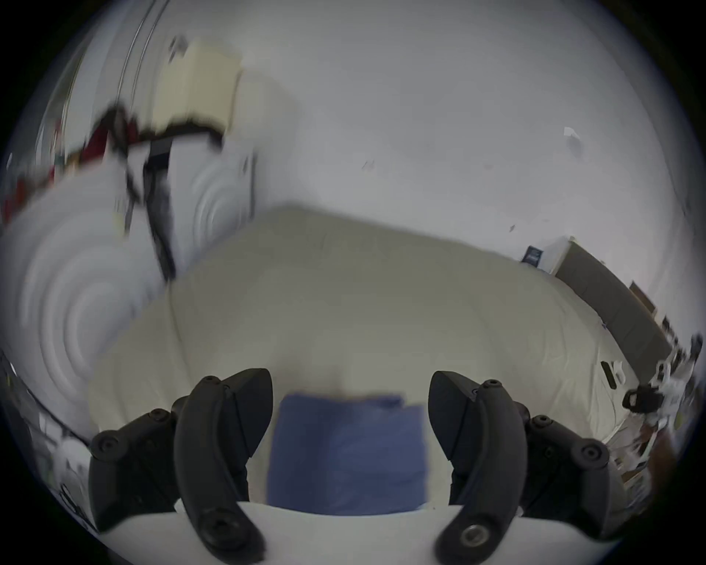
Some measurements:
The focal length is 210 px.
The spot at (417, 351) is at a depth of 428 millimeters.
The distance between the lens and the spot at (432, 288) is 646 millimeters.
The spot at (360, 281) appears at a camera distance of 611 millimeters.
Measured in 3D, the distance from the spot at (417, 351) to the spot at (513, 270) is 956 millimeters.
